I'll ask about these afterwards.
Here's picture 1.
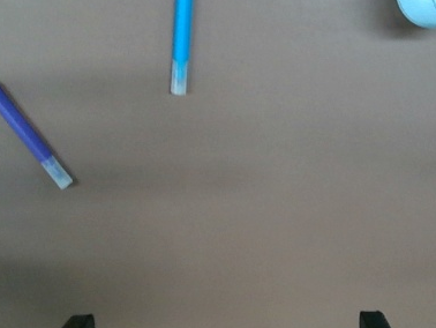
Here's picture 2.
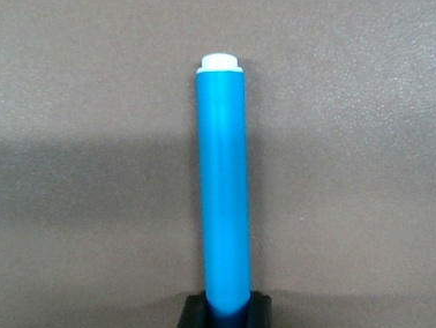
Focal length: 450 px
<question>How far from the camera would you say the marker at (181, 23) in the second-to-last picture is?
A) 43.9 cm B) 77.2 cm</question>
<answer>A)</answer>
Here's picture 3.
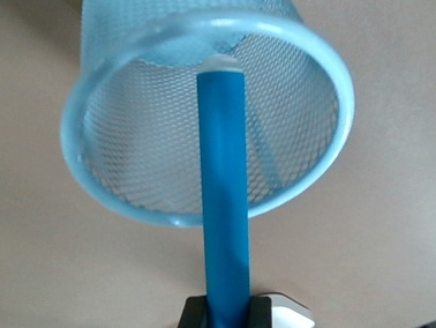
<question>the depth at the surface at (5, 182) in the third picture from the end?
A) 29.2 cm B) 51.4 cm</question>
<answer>B)</answer>
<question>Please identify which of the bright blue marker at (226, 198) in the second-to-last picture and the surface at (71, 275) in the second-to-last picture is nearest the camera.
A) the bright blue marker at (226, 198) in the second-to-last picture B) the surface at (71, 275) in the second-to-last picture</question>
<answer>A)</answer>
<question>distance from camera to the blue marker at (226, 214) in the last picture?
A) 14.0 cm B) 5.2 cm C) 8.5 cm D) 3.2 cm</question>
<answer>A)</answer>
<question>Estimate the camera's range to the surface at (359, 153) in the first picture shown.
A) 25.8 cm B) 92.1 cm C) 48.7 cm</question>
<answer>C)</answer>
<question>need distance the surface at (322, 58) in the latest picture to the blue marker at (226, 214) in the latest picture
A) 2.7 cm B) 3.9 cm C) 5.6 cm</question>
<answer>C)</answer>
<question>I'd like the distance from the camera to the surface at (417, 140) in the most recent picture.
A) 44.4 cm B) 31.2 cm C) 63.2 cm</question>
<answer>B)</answer>
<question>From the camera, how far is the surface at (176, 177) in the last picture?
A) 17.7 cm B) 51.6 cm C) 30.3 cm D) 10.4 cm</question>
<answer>A)</answer>
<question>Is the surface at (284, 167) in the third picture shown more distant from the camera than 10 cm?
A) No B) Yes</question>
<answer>B)</answer>
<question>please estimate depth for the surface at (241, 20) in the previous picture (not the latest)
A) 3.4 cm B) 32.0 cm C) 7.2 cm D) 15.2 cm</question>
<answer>D)</answer>
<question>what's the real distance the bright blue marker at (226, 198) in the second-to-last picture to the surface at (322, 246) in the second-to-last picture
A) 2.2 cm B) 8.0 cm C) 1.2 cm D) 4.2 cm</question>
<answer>D)</answer>
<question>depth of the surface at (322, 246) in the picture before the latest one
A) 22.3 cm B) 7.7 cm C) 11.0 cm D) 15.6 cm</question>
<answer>D)</answer>
